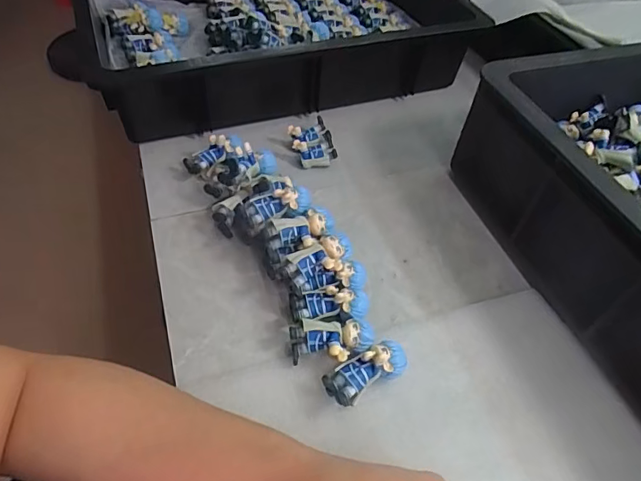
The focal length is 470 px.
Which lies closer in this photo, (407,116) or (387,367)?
(387,367)

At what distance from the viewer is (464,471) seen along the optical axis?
0.32 m

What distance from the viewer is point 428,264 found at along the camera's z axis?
43.1cm

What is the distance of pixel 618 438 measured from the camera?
0.34 meters

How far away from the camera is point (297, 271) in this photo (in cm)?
36.7

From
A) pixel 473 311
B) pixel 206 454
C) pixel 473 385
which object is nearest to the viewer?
pixel 206 454

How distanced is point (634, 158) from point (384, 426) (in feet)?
1.09

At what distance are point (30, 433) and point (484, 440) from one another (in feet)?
0.94

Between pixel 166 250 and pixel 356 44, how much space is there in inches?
11.28

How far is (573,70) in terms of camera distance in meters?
0.46

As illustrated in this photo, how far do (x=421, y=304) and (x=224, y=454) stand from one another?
0.21 m

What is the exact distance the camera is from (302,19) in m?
0.66

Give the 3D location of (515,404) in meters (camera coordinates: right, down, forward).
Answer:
(0.145, 0.122, 0.351)

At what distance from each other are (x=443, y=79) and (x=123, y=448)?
1.793ft

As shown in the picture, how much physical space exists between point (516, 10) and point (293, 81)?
29.1 cm

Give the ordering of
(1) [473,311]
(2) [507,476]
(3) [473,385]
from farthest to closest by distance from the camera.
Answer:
(1) [473,311] → (3) [473,385] → (2) [507,476]

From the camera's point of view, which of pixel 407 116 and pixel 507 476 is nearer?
pixel 507 476

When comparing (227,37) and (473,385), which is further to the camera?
(227,37)

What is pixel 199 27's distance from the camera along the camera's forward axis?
62.7 centimetres

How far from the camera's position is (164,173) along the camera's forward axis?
1.573 ft

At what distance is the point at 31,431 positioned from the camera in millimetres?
260

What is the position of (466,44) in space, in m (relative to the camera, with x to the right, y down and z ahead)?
(0.179, -0.240, 0.575)

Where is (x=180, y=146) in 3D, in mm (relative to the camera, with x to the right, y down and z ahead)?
(-150, -102, 506)
